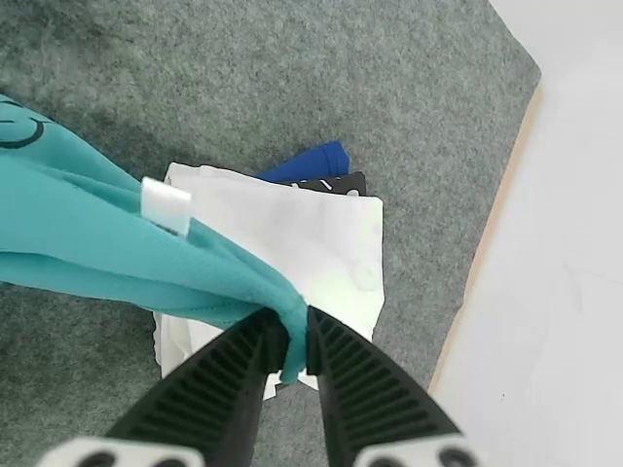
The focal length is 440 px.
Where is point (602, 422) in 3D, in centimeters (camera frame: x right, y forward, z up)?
(26.5, 41.3, -17.8)

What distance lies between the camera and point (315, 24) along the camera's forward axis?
1.133ft

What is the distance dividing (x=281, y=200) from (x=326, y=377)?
0.199 meters

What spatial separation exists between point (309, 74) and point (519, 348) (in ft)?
1.197

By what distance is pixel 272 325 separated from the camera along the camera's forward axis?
12.0 cm

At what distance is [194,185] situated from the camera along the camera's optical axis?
0.258m

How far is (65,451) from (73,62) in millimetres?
250

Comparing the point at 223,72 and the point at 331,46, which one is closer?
the point at 223,72

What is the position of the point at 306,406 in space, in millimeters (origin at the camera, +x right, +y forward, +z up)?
(-13, 387, -152)

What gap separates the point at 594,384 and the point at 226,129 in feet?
1.357

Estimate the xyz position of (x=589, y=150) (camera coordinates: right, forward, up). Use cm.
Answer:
(29.6, 48.7, 9.3)

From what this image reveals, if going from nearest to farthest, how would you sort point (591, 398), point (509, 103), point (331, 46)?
point (331, 46)
point (591, 398)
point (509, 103)

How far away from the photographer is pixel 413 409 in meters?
0.087

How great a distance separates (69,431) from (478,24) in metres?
0.508

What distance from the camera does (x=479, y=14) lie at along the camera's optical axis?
1.514 feet

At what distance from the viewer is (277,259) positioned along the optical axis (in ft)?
0.944

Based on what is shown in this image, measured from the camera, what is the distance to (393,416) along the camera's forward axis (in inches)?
3.37

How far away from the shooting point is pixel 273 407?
1.202 ft

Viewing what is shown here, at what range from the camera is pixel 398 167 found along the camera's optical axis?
0.418m

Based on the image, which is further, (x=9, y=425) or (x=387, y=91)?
(x=387, y=91)

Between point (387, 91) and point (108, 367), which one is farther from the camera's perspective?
point (387, 91)

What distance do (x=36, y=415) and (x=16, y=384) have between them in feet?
0.079

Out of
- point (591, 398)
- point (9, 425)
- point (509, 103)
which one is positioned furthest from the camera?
point (509, 103)
